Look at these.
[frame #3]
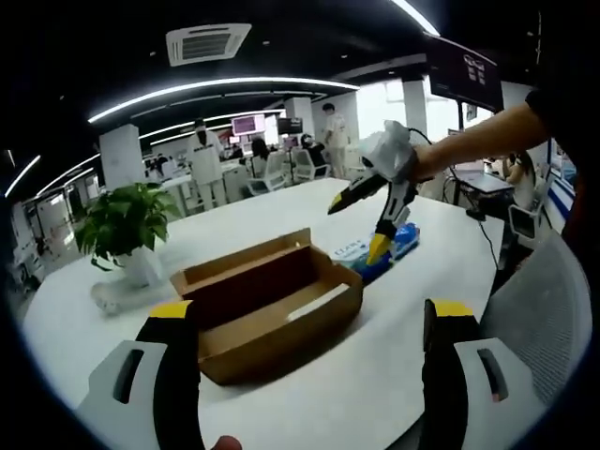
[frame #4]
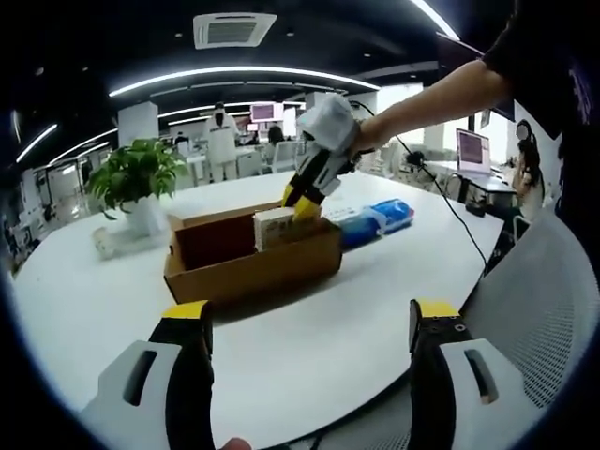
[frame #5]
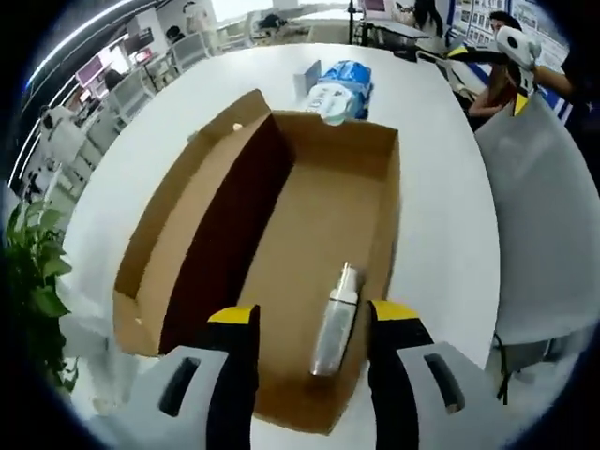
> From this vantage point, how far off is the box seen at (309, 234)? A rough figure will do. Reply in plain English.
The estimated depth of the box seen at (309, 234) from the camera is 23 centimeters.
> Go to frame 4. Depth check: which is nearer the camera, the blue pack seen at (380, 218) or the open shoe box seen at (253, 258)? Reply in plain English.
Between the blue pack seen at (380, 218) and the open shoe box seen at (253, 258), the one that comes first in depth is the open shoe box.
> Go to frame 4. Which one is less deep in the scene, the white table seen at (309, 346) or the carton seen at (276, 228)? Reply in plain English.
Measured from the camera, the closer of the white table seen at (309, 346) and the carton seen at (276, 228) is the white table.
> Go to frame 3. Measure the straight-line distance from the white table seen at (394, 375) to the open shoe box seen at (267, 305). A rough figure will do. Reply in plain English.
Measured point to point, the white table seen at (394, 375) and the open shoe box seen at (267, 305) are 28 centimeters apart.
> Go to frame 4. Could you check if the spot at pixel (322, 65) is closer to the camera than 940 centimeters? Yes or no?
yes
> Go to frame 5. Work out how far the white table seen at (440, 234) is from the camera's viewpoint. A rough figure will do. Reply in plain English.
The white table seen at (440, 234) is at a depth of 22 centimeters.
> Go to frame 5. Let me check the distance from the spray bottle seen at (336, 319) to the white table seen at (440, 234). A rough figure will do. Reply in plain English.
The distance of the spray bottle seen at (336, 319) from the white table seen at (440, 234) is about 17 centimeters.
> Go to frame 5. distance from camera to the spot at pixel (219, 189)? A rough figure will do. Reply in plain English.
The camera's distance to the spot at pixel (219, 189) comes out to 17 centimeters.
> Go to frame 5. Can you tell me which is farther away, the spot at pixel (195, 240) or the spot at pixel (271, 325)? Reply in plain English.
Of the spot at pixel (195, 240) and the spot at pixel (271, 325), the one with the larger depth is the spot at pixel (271, 325).
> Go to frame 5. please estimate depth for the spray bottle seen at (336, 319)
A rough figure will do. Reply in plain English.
Looking through the camera, the spray bottle seen at (336, 319) is about 16 centimeters away.
